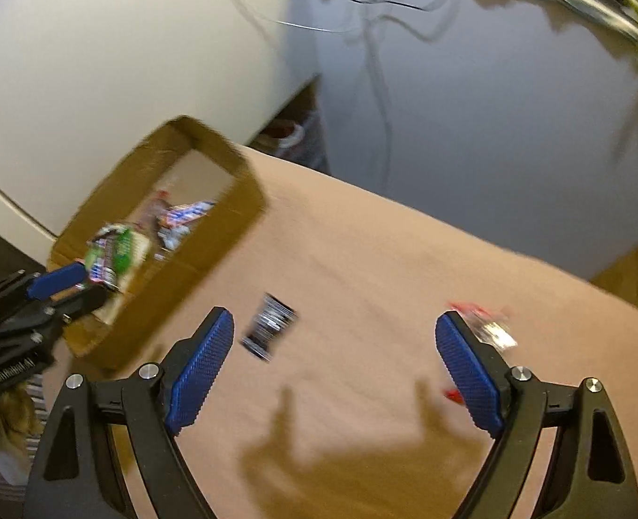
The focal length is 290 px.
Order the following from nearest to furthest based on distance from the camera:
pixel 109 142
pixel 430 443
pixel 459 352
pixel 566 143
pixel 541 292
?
1. pixel 459 352
2. pixel 430 443
3. pixel 541 292
4. pixel 109 142
5. pixel 566 143

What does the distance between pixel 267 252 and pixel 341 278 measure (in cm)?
7.2

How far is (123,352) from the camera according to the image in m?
0.23

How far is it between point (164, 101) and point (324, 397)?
0.41 metres

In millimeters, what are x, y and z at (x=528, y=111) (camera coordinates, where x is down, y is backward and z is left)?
(-271, -387, -395)

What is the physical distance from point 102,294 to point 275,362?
14.2cm

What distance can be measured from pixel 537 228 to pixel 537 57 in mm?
470

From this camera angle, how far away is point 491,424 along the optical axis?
2.42 inches

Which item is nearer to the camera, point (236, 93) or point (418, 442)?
point (418, 442)

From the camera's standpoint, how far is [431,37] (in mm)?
382

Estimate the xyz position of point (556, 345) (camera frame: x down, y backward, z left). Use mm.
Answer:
(81, -180, -204)

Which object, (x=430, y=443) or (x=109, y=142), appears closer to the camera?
(x=430, y=443)

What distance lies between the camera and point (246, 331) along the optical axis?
0.778 ft

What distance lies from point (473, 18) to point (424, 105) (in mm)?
239

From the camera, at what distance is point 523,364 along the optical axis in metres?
0.18

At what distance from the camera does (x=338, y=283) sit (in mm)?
241

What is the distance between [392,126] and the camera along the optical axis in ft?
2.07

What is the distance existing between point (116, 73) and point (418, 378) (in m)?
0.46

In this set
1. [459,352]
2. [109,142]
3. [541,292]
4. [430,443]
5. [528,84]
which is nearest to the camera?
[459,352]

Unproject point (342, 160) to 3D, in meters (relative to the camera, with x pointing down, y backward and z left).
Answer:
(-0.305, -0.858, -0.073)

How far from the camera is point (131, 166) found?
11.31 inches

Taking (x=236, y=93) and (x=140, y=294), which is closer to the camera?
(x=140, y=294)

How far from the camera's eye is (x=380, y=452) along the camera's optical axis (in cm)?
18.1
